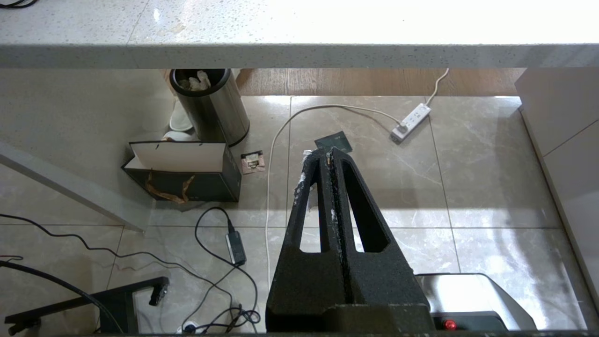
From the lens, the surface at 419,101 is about 137.3 centimetres away.
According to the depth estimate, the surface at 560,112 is 107.5 centimetres from the camera.
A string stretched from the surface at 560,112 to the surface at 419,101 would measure 50.3 centimetres.
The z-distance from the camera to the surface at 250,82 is 145.2 centimetres.
